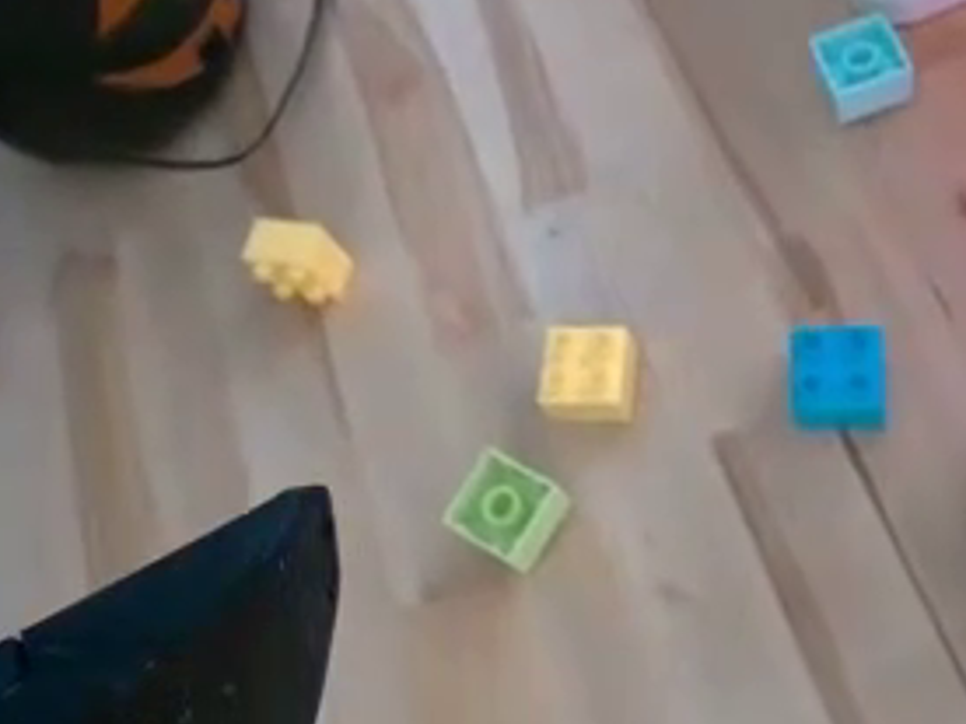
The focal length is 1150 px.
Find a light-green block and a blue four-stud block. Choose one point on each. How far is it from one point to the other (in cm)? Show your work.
Light-green block: at (512, 505), depth ≈ 41.3 cm
Blue four-stud block: at (838, 355), depth ≈ 40.0 cm
Gap in the image plane ≈ 12.8 cm
Depth gap = 41.3 - 40.0 = 1.3 cm
Straight-line distance = sqrt(gap in the image plane^2 + depth gap^2) = sqrt(12.8^2 + 1.3^2) = 12.9 cm
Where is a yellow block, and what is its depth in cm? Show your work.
Location: (589, 365)
Edges: (540, 374), (635, 374)
Apparent size = 635 - 540 = 95 px
True size ≈ 3.5 cm
Depth = focal length * true size / apparent size = 1150 * 3.5 / 95 = 42.4 cm
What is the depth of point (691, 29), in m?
0.505
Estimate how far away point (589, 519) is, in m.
0.420
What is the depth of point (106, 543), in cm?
46.6
